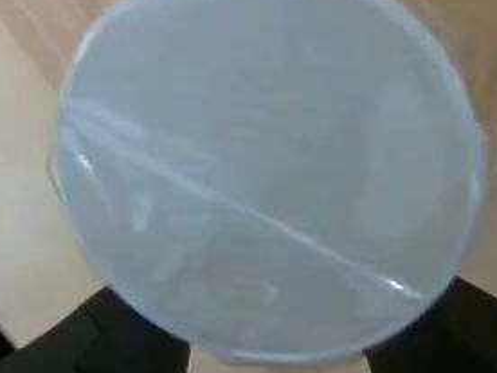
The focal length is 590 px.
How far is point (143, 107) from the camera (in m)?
0.059
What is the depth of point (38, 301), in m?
0.143
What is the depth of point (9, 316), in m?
0.146
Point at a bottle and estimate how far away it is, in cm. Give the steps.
Position in the image: (267, 155)
Opposite edges: (70, 71), (465, 242)
Span in the image = sqrt((465 - 70)**2 + (242 - 71)**2) = 430 px
True span ~ 4.3 cm
Depth = focal length * true span / span in the image = 590 * 4.3 / 430 = 5.9 cm
